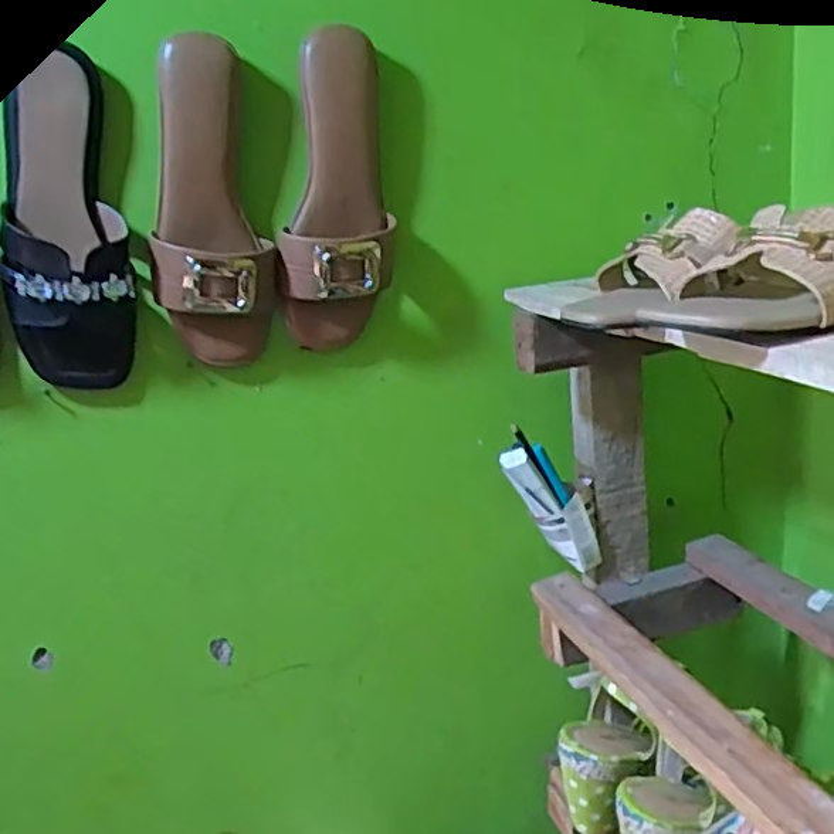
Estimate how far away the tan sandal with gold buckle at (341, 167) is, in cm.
66.5
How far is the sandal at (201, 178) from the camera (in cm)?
64.4
